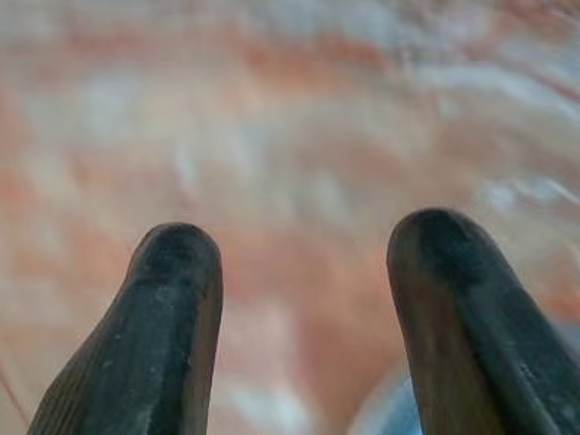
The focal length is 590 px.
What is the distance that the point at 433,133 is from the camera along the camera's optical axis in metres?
0.376

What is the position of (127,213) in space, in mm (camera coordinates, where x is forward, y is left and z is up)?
(262, 73, 2)

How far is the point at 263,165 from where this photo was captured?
0.311 m

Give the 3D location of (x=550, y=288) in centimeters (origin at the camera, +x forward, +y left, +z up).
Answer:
(27.6, -12.0, -3.3)

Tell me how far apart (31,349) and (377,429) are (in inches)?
4.69

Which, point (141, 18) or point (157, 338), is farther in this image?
point (141, 18)

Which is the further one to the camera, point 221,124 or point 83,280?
point 221,124

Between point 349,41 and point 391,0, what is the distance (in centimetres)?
14.1

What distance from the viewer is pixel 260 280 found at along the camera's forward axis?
0.806ft

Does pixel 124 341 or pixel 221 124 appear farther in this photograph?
pixel 221 124

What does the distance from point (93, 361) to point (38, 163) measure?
23.9 cm

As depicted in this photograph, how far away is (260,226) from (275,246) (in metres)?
0.014

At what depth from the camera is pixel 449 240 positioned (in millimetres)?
90

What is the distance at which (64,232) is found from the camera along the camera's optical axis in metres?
0.246

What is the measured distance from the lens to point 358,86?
16.07 inches

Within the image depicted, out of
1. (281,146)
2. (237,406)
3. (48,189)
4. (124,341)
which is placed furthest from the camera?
(281,146)

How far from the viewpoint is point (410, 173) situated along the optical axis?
0.331 meters

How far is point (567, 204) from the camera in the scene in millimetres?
338

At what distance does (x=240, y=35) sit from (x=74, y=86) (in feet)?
0.485

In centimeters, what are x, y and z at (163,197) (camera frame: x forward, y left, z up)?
(27.5, 5.9, 0.9)

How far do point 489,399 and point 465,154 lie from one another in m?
0.315

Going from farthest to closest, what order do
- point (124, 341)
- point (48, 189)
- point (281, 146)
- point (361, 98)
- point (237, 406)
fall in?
point (361, 98), point (281, 146), point (48, 189), point (237, 406), point (124, 341)

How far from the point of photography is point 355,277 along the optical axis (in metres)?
0.258
